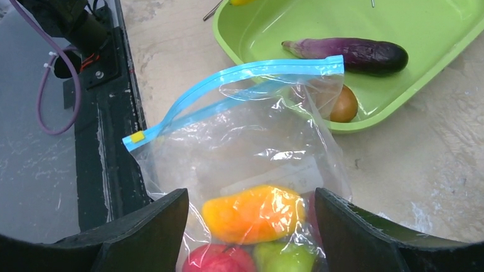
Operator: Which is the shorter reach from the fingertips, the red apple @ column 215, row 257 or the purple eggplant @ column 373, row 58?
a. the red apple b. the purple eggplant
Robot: a.
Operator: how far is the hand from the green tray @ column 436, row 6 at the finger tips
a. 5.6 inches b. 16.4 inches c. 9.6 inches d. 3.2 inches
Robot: b.
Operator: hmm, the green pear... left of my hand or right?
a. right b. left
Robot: a.
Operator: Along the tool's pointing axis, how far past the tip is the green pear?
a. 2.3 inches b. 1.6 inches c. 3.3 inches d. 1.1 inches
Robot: d.
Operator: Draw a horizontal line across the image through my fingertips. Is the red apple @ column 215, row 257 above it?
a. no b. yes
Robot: a.
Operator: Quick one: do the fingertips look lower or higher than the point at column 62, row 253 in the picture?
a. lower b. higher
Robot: b.
